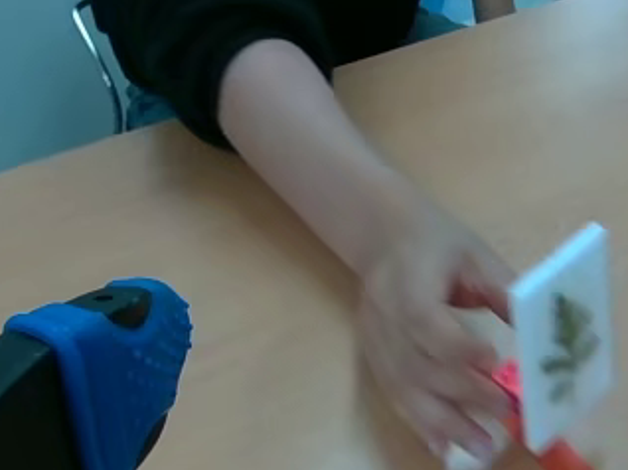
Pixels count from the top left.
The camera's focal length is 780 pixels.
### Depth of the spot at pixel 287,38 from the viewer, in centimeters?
55.0 centimeters from the camera.

